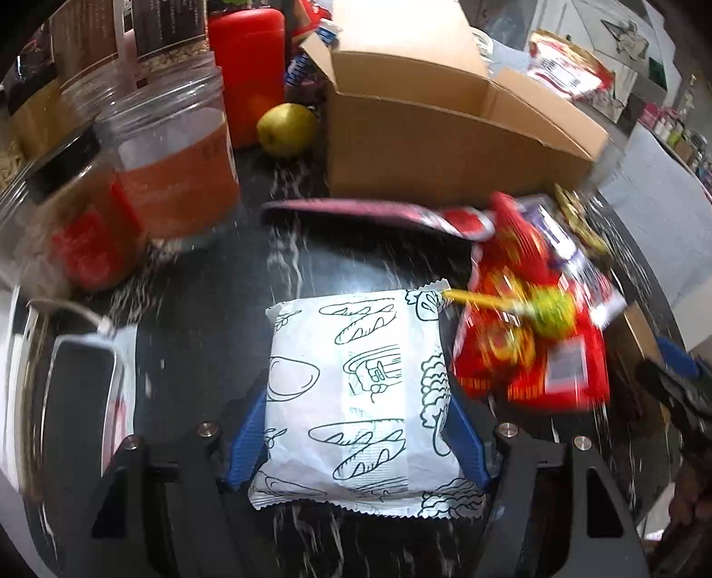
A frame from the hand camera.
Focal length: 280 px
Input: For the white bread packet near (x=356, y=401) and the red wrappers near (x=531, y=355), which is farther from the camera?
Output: The red wrappers.
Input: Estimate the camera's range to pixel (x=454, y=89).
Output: 0.308 meters.
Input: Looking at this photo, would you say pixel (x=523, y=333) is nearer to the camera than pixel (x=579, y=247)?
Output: Yes.
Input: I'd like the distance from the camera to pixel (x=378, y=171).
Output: 0.181 meters.
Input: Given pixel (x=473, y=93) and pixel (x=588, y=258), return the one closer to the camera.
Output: Pixel (x=588, y=258).
